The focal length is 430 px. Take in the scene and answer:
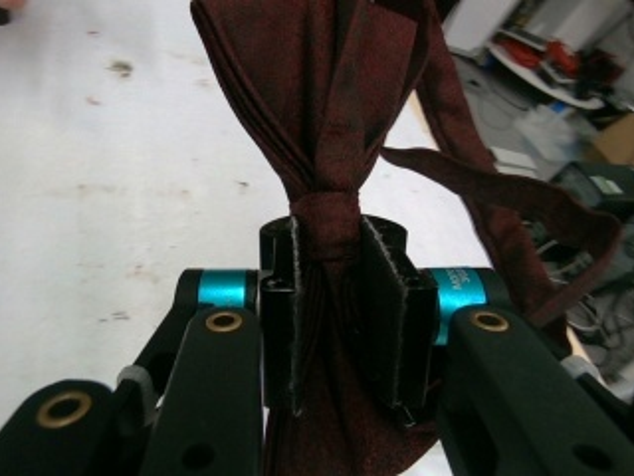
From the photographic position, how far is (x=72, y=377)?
0.209 metres

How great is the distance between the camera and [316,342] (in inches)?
3.68

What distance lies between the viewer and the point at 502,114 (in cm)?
254.7

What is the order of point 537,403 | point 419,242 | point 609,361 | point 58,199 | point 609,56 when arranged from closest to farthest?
1. point 537,403
2. point 58,199
3. point 419,242
4. point 609,361
5. point 609,56

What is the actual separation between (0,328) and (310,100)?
20.7 cm

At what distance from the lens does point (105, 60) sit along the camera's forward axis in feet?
1.191

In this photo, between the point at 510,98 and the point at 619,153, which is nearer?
the point at 619,153

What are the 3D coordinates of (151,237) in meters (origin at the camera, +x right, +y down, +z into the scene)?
(-0.110, -0.001, 0.278)

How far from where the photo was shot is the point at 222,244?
29.9 centimetres

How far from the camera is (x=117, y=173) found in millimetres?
297

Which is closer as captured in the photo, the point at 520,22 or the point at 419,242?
the point at 419,242

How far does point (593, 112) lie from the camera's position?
9.922 feet

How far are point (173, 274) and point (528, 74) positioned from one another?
3.022 meters

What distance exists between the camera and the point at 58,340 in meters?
0.217

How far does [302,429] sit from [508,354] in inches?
1.79

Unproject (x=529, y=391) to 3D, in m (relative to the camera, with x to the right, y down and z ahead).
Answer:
(0.027, 0.019, 0.056)

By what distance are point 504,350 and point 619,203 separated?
1.680 meters

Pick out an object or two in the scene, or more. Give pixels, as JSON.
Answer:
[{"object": "dark red bow tie", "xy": [331, 110]}]
